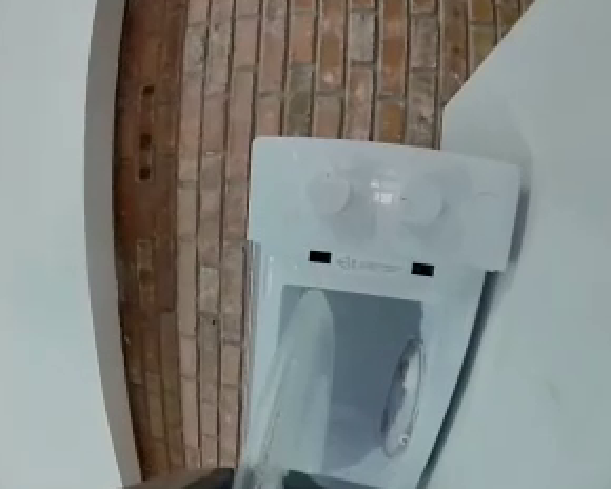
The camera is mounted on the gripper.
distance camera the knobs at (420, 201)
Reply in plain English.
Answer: 28.4 cm or so.
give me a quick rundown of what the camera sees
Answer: A white boxy unit with two round knobs and an open cavity sits in the middle, with a brick-patterned surface behind it. There's a long pale translucent thing in front of the opening and a round-rimmed item on the right side of the cavity. Plain pale surfaces fill the left and right of the view.
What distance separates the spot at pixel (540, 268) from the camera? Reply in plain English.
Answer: The camera is 25.9 cm from the spot at pixel (540, 268).
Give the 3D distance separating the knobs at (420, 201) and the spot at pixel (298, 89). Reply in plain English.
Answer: 46.3 cm
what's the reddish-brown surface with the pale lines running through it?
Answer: It's a brick wall, or a surface with a brick pattern.
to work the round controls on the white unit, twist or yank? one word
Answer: Twist
